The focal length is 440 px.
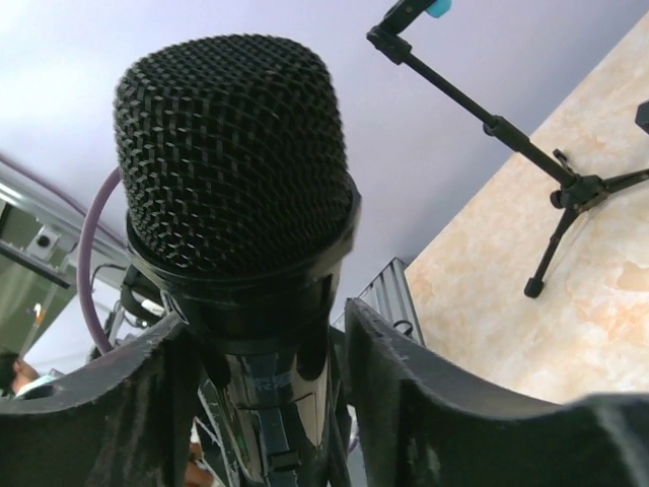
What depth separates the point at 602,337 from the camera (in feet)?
1.354

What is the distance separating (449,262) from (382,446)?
62.6 cm

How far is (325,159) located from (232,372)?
5.9cm

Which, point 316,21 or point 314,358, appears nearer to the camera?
point 314,358

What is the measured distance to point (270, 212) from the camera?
84mm

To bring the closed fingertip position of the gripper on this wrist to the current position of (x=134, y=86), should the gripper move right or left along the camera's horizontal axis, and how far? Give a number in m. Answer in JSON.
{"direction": "left", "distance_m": 0.018}

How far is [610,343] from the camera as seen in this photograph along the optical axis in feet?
1.325

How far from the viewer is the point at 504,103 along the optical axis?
0.704 meters

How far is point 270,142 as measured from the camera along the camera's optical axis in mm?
79

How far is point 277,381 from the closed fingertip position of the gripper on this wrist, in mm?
38

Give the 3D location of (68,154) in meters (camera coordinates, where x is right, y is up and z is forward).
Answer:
(-0.449, 0.156, 0.730)

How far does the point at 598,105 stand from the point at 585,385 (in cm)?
37.7

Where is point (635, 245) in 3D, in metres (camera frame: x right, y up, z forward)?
(0.292, -0.001, 0.436)

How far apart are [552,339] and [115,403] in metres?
0.478

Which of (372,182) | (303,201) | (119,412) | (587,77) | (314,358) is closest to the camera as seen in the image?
(119,412)

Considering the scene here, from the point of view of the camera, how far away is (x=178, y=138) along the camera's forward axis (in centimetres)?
7.6

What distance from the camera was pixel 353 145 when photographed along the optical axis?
2.419 ft

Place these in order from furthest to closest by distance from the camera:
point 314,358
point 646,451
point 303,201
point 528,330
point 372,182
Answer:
point 372,182 → point 528,330 → point 314,358 → point 303,201 → point 646,451

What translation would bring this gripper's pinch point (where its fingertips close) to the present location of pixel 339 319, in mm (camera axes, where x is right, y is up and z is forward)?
(44, -130, 741)

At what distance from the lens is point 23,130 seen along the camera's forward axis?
70.7 centimetres

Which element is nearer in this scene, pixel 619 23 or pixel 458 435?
pixel 458 435

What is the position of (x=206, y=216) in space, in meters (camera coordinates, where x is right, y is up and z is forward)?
(-0.022, 0.005, 0.081)

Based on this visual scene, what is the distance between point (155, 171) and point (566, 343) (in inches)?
18.16

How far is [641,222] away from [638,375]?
0.510 feet

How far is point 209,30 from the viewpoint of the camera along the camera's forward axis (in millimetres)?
648

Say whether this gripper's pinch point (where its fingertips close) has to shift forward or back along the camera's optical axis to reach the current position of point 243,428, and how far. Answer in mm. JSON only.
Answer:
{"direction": "back", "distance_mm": 24}
